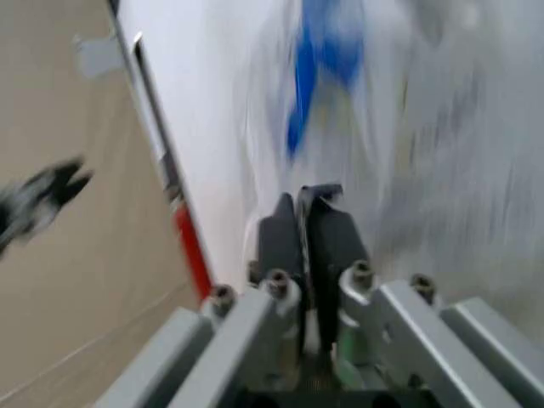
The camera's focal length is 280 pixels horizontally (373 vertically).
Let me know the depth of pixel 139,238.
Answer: About 2.13 meters.
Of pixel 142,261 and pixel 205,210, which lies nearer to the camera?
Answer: Closer: pixel 205,210
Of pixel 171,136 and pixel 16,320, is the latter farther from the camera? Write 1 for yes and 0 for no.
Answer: 1
